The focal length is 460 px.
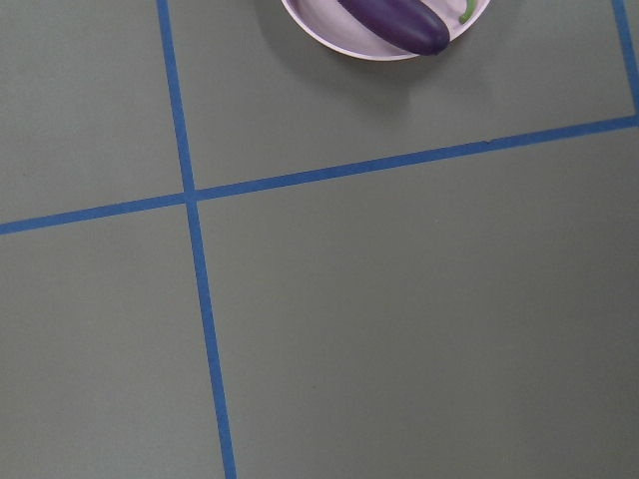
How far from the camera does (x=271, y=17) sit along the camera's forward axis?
0.42 meters

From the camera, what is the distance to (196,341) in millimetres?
411

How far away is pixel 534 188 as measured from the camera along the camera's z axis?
15.77 inches

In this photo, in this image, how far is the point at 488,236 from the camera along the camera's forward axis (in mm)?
401

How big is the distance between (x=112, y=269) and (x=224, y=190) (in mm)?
124

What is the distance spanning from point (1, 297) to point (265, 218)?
25.3cm

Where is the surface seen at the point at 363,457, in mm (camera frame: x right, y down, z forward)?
(38, 184, 397)

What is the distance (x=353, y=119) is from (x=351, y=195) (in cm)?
6.8

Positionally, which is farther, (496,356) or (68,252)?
(68,252)

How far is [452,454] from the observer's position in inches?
15.48

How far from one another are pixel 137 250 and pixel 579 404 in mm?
404

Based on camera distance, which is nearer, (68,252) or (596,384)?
(596,384)

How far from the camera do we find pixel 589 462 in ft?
1.27

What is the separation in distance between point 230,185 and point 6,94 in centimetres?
23.1

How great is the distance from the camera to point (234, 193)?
41.6 centimetres

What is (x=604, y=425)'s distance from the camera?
38.7 cm

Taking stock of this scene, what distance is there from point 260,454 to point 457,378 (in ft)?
0.60

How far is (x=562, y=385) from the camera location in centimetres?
39.1

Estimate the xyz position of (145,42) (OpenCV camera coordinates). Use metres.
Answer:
(-0.161, -0.184, 0.427)

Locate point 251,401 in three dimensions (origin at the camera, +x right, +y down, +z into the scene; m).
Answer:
(-0.060, 0.139, 0.405)
